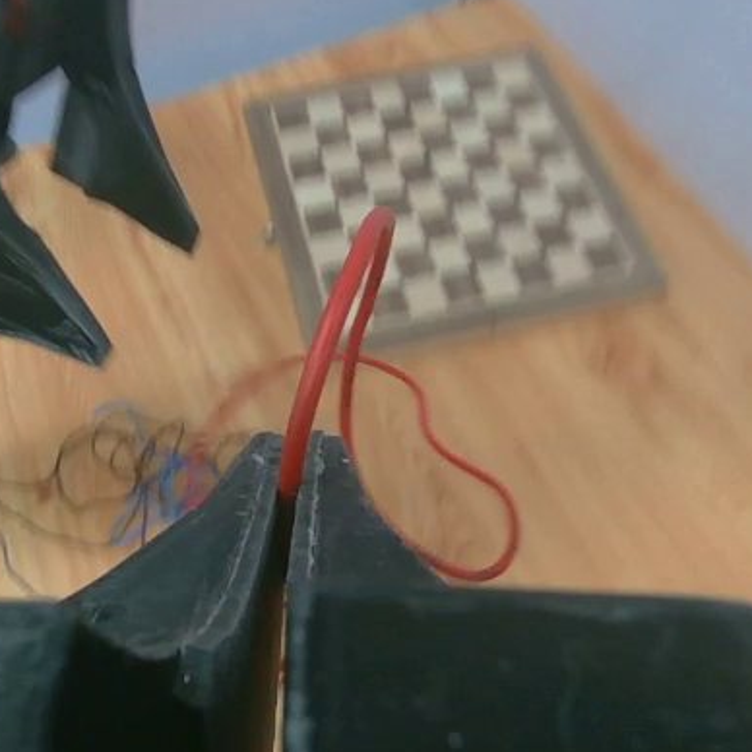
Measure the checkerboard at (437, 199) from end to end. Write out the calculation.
Physical span ≈ 28.2 cm
Opposite edges: (276, 232), (601, 166)
Span in pixels = √((601 - 276)² + (232 - 166)²) = 332 px
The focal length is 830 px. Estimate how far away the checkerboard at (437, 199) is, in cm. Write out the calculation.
Depth = focal length × physical span / span in pixels = 830 × 28.2 / 332 = 70.5 cm
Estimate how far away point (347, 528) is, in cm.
9.7
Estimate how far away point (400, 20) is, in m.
0.888
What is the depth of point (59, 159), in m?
0.377
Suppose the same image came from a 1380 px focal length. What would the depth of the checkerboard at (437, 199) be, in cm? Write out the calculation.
Depth = focal length × physical span / span in pixels = 1380 × 28.2 / 332 = 117.2 cm
